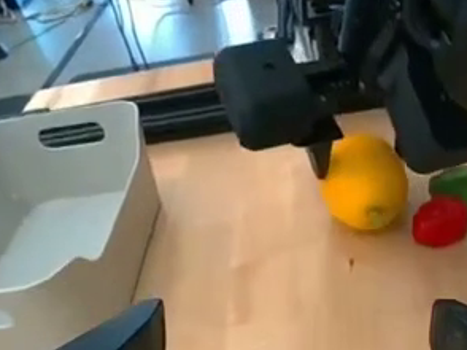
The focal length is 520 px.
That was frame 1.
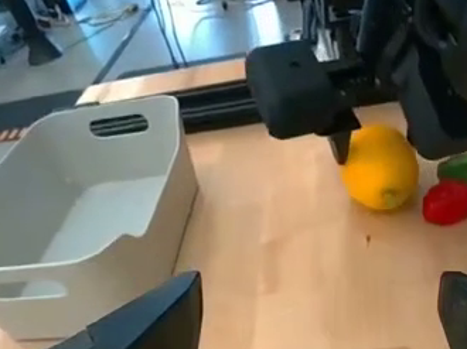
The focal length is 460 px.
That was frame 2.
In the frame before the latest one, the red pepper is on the right.
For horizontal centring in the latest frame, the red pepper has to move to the left.
